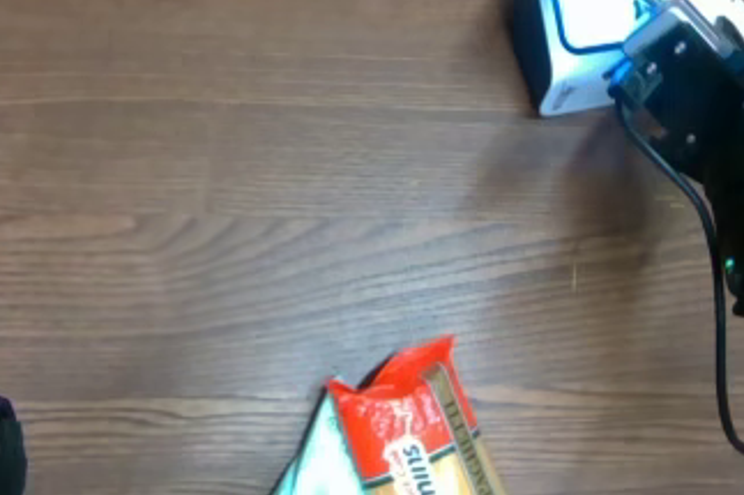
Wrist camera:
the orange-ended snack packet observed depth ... 47cm.
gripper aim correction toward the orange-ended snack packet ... Right by 2cm, then down by 32cm.
